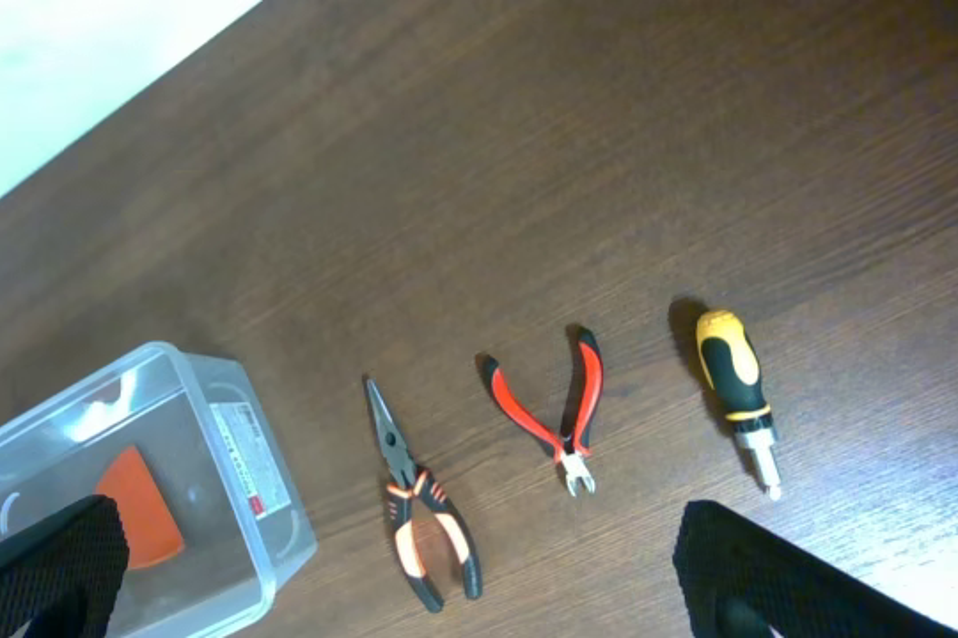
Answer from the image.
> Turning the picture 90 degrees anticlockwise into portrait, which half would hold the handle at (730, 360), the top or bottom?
top
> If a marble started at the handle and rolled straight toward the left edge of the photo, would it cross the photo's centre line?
yes
